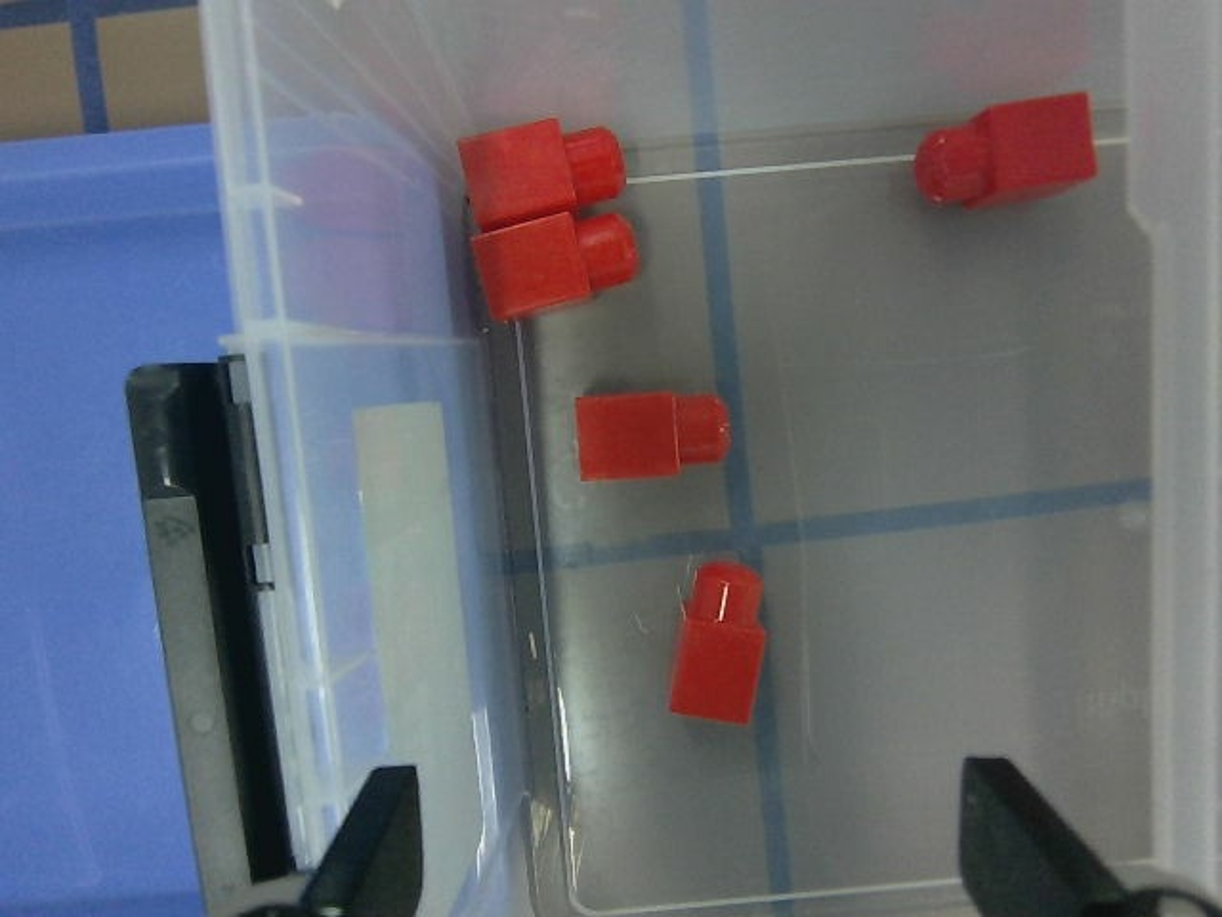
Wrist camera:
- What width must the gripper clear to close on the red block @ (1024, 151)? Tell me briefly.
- The red block @ (1024, 151) is roughly 3.5 cm across.
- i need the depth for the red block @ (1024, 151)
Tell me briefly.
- The depth of the red block @ (1024, 151) is 31.9 cm.
